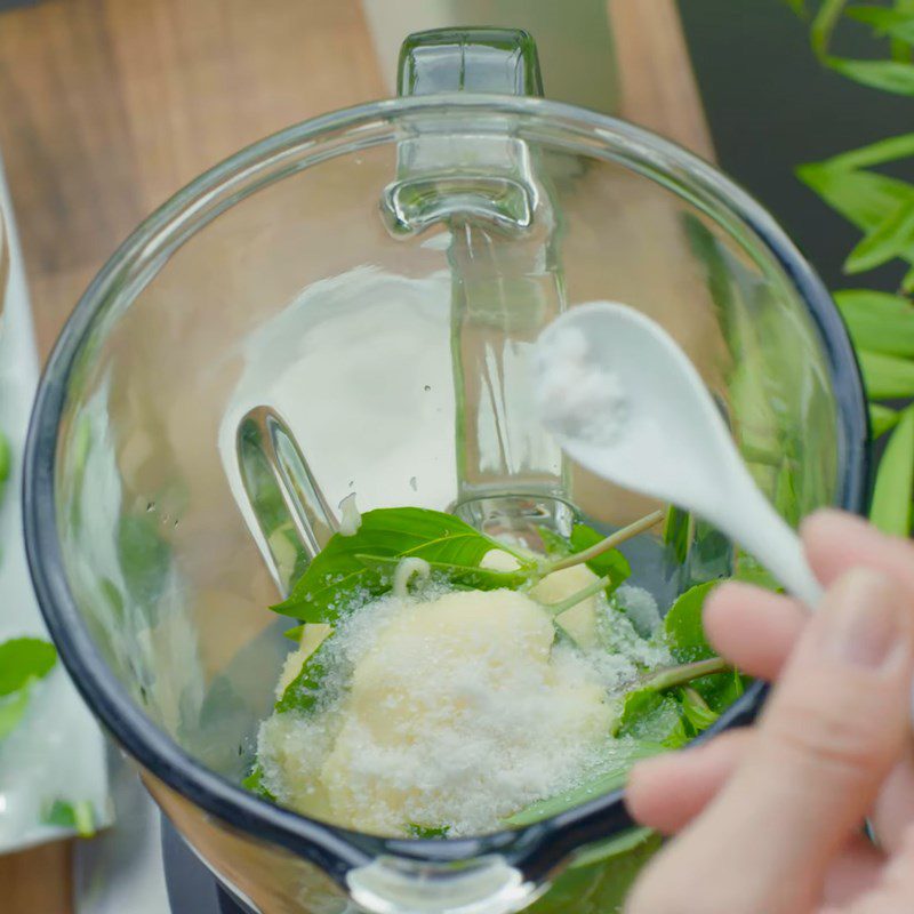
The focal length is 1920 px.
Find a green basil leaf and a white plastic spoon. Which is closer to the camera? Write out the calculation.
Green basil leaf: at (385, 544), depth ≈ 40.7 cm
White plastic spoon: at (656, 430), depth ≈ 34.7 cm
Compare the depths: 34.7 < 40.7
Closer: white plastic spoon
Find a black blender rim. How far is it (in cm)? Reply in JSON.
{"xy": [154, 739], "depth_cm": 33.5}
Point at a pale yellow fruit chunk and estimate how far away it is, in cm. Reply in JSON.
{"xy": [578, 612], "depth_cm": 40.9}
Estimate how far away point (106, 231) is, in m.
0.543
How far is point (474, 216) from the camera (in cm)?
41.6
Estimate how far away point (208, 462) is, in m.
0.424
